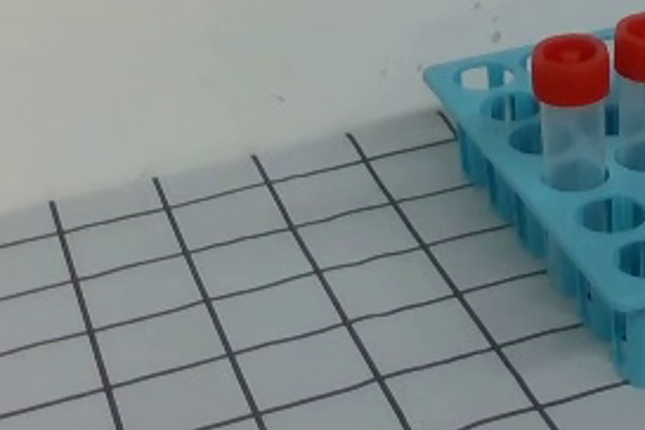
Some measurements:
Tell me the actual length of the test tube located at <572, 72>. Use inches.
2.3
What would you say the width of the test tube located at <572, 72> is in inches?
0.9
